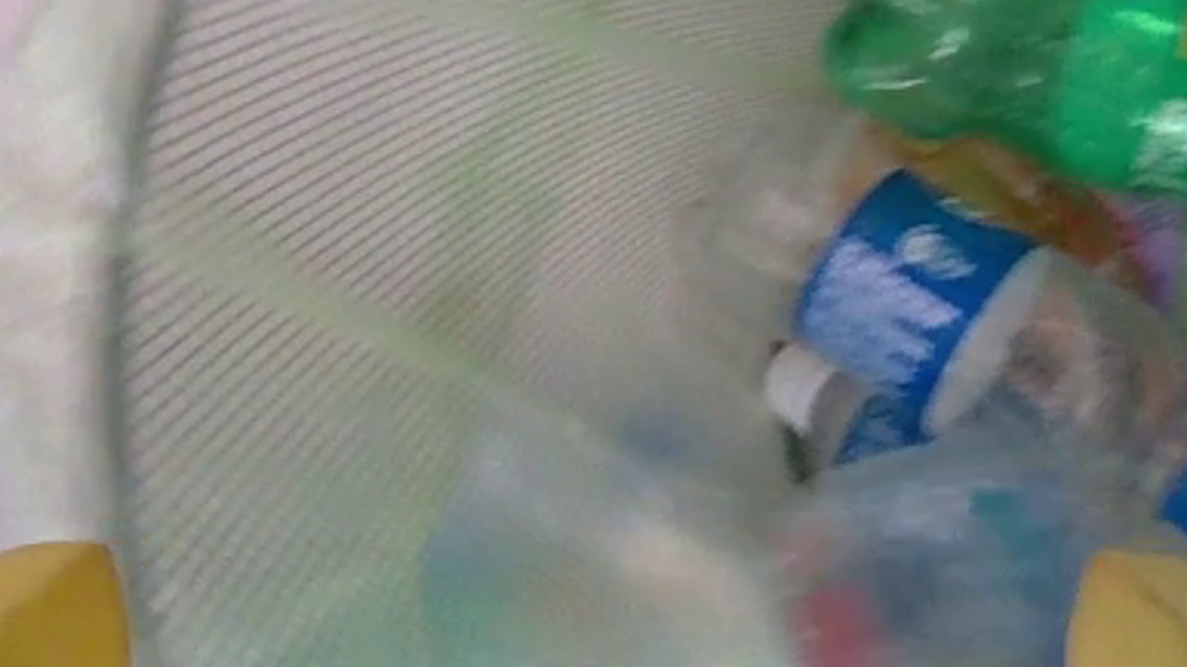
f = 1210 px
> For a two-finger grasp, how wide is the blue label seen at (911, 268) in cm?
4.0cm
> From the camera, how far is the blue label seen at (911, 268) in cm?
29.8cm
> Could you estimate how far the green bottle is from the camera in cm?
25.4cm
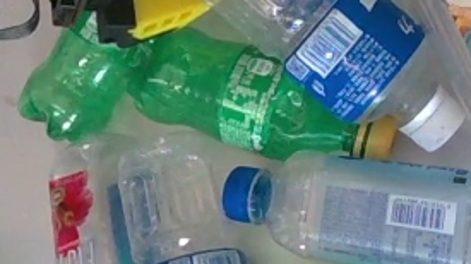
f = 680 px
> From the camera, how far is the blue label seen at (363, 40) in cm?
31.8cm
> Could you estimate how far the green bottle seen at (213, 86) is from the camera in cm?
38.6cm
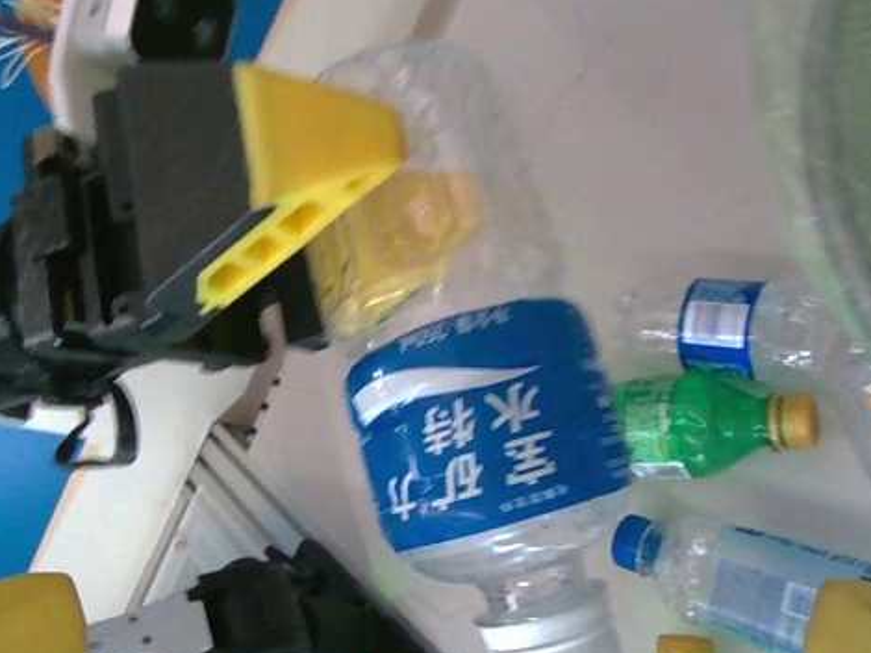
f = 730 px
> From the camera, how far is the blue label seen at (482, 410) in cm?
15.8cm
> Could you estimate how far the blue cap seen at (638, 535) is from the camera in cm?
41.6cm
